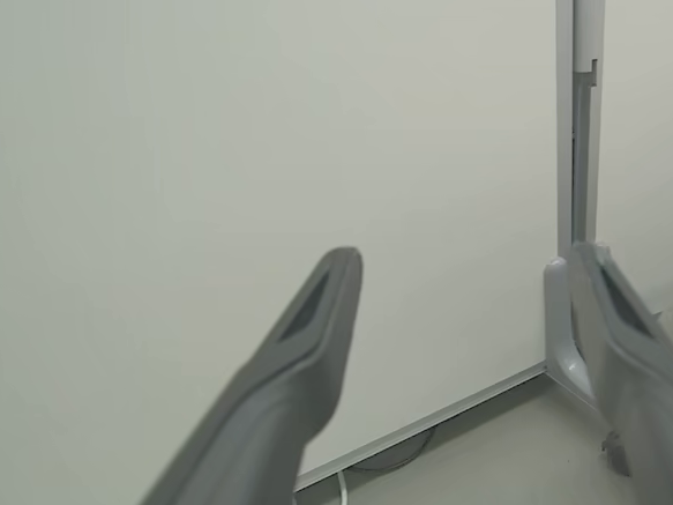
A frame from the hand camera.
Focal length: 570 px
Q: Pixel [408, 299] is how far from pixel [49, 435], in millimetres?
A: 373
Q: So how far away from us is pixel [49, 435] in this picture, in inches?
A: 23.9
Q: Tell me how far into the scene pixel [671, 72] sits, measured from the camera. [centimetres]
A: 68.0
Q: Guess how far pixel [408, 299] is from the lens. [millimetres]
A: 680
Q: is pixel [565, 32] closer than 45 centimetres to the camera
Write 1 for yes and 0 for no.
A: 0
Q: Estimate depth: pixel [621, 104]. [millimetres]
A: 677
